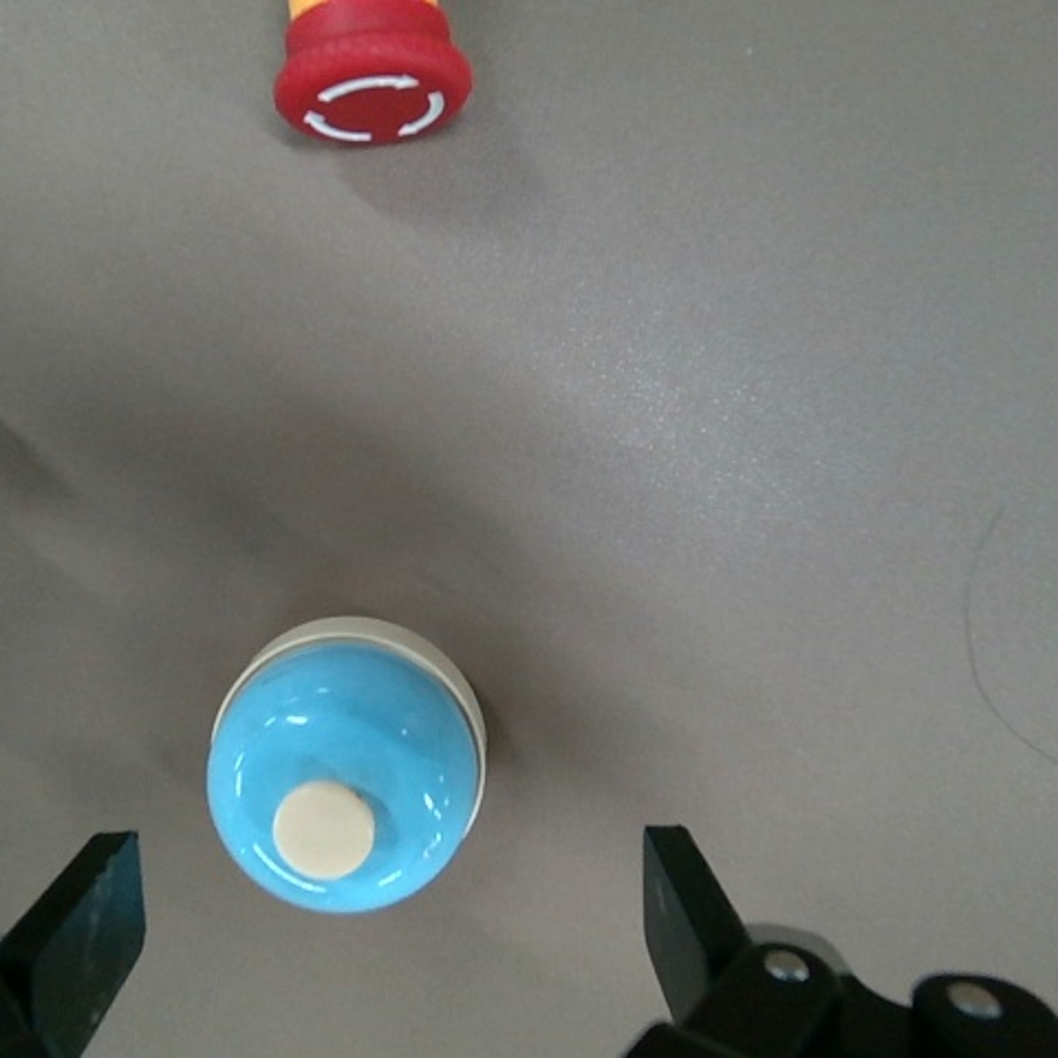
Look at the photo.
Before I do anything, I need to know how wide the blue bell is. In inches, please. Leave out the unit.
2.3
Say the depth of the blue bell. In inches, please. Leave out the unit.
6.6
